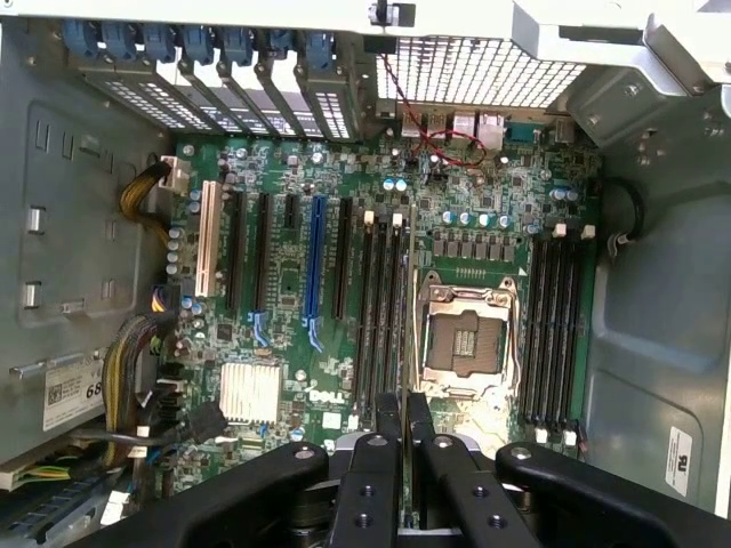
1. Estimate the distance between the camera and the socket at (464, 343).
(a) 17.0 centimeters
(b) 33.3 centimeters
b
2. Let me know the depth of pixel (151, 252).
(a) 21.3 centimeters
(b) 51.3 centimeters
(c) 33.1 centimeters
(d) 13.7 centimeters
c
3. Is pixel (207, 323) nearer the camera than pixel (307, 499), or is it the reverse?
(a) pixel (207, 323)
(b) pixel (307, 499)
b
